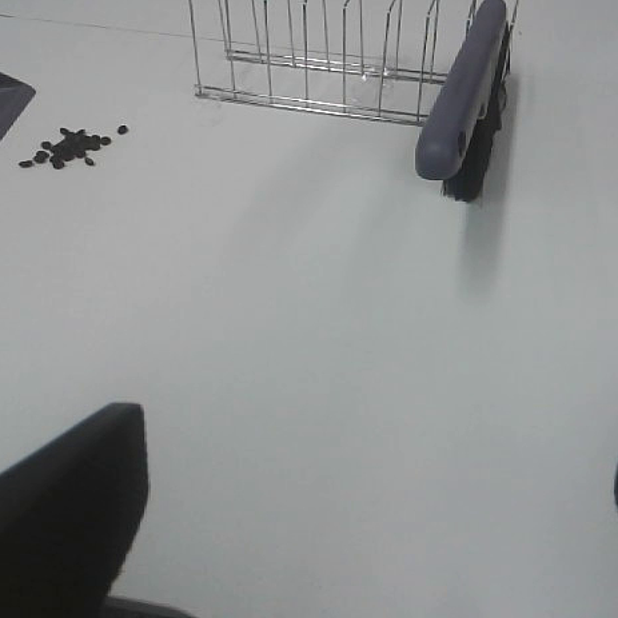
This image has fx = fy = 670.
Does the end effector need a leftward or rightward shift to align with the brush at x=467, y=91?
Right!
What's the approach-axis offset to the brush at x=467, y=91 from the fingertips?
37.0 centimetres from the fingertips.
